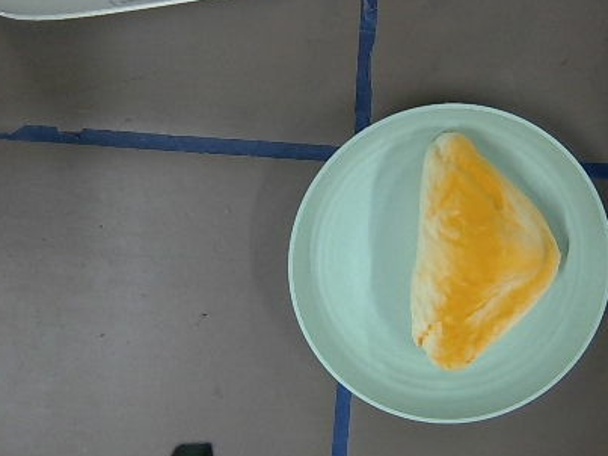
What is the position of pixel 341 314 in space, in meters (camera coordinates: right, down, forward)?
(0.024, 0.055, 0.448)

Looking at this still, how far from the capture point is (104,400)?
1.573ft

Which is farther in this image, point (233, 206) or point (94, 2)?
point (233, 206)

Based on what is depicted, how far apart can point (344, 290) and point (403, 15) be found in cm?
17.6

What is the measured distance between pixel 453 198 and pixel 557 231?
83mm

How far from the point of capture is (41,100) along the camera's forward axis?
1.486 ft

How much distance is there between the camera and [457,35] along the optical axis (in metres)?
0.428

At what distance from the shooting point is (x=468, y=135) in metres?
0.423

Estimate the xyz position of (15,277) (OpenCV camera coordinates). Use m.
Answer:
(-0.184, 0.031, 0.471)

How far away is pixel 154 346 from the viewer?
1.547 feet

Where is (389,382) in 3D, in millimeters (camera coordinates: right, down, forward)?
(55, 99, 451)

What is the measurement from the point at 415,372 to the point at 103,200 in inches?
8.97

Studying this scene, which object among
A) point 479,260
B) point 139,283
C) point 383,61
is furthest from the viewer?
point 139,283

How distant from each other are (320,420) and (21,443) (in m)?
0.198

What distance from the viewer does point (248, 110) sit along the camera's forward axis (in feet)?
1.459

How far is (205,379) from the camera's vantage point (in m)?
0.472

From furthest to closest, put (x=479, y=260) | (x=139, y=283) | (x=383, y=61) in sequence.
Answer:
(x=139, y=283), (x=383, y=61), (x=479, y=260)

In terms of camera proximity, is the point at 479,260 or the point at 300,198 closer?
the point at 479,260

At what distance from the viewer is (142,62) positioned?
445 millimetres

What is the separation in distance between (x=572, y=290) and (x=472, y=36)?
0.564 feet

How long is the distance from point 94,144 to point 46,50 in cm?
6.4

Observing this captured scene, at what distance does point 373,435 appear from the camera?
470 millimetres

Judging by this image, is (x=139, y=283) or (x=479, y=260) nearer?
(x=479, y=260)
